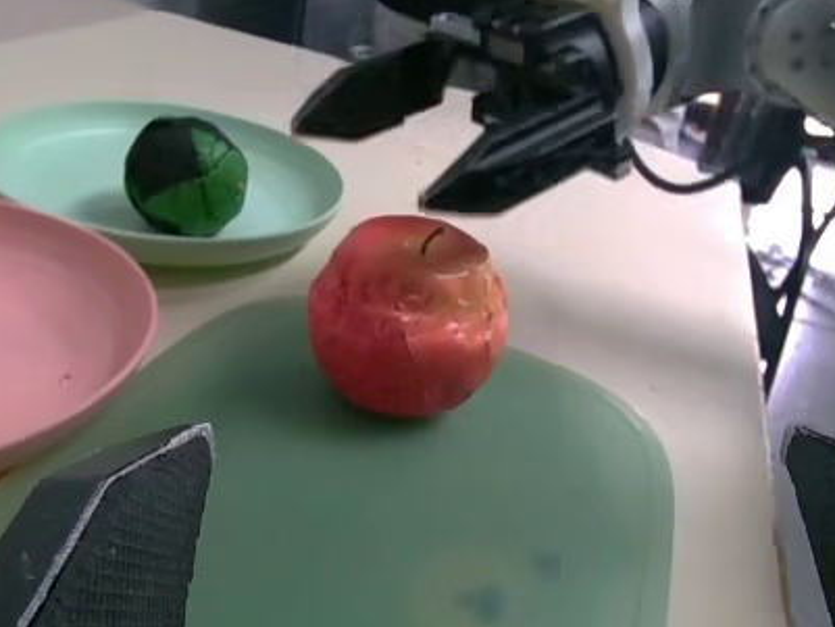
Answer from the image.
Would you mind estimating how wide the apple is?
7.3 cm
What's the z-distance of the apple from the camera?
28.5 cm
